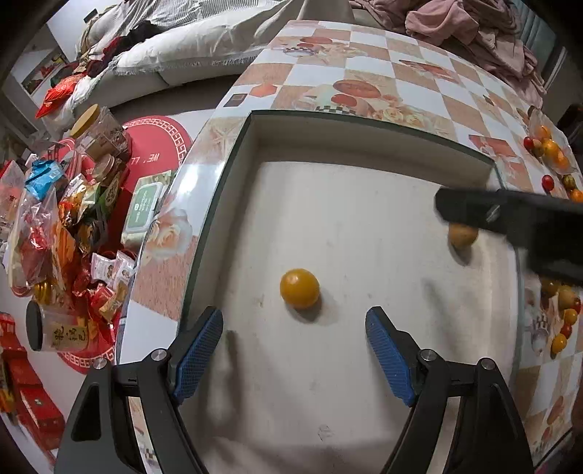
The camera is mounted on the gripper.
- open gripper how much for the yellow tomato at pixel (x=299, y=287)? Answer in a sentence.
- To grasp the yellow tomato at pixel (x=299, y=287), the gripper must open about 0.9 inches.
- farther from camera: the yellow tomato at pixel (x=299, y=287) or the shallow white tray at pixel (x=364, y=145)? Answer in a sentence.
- Comparing the yellow tomato at pixel (x=299, y=287) with the shallow white tray at pixel (x=364, y=145), the object at greater depth is the shallow white tray.
